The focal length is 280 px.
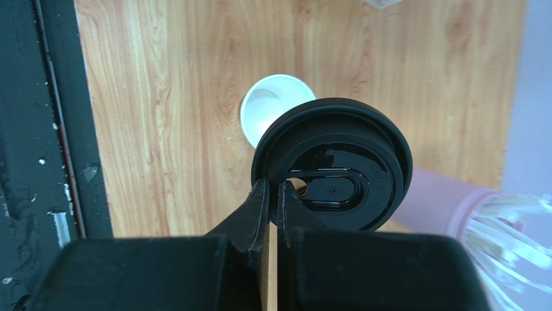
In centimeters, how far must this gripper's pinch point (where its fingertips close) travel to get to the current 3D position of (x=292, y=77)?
17.5

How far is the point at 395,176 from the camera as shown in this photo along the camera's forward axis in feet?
0.468

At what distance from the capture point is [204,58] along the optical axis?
0.353 meters

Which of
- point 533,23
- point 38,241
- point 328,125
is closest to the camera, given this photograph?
point 328,125

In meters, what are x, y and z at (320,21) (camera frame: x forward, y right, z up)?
(0.388, 0.067, 0.186)

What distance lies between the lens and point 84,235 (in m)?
0.359

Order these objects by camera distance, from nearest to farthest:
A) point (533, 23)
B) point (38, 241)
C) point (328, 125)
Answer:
1. point (328, 125)
2. point (38, 241)
3. point (533, 23)

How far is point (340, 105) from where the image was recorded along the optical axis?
139mm

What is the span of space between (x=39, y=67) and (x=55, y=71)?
0.047 ft

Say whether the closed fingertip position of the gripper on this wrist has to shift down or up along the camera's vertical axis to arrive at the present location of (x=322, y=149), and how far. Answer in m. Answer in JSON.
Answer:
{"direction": "up", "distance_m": 0.019}

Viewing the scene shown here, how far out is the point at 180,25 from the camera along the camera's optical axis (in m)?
0.338

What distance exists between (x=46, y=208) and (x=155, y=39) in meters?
0.242

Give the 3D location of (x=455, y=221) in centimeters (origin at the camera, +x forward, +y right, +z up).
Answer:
(34.1, 22.6, -8.3)

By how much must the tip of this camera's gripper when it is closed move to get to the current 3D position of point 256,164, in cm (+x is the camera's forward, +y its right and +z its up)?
(0.2, -0.8, 1.2)

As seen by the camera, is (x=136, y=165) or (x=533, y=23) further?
(x=533, y=23)

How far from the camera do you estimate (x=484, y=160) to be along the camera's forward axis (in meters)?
0.534

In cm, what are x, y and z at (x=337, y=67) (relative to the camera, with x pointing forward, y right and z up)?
(40.9, 9.6, 12.8)

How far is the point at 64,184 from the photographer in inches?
13.09

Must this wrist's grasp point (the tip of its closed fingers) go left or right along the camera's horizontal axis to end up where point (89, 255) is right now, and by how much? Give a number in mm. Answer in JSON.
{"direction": "left", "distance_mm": 21}

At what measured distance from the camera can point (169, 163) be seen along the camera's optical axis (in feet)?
1.199

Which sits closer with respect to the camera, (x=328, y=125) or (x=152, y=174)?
(x=328, y=125)

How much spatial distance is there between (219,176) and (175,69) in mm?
151

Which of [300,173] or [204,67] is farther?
[204,67]

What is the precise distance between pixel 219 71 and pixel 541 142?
0.568m

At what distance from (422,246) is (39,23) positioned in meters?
0.410

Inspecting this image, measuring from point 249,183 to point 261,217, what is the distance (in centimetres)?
31.3

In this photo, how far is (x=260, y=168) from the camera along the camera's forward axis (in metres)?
0.152
